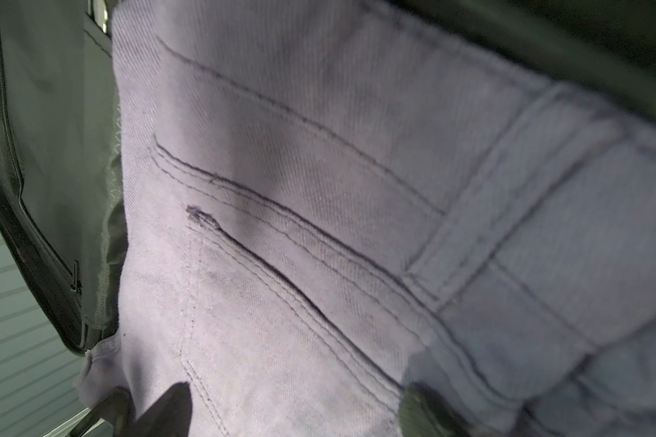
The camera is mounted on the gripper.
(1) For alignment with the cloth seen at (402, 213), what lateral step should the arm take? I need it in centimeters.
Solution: About 3.1 cm right.
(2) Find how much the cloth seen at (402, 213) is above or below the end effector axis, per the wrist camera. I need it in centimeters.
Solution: Looks like 5.9 cm up.
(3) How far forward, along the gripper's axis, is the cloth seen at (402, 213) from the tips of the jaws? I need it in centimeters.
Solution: 1.1 cm from the fingertips.
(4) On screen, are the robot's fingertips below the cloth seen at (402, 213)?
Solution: Yes.
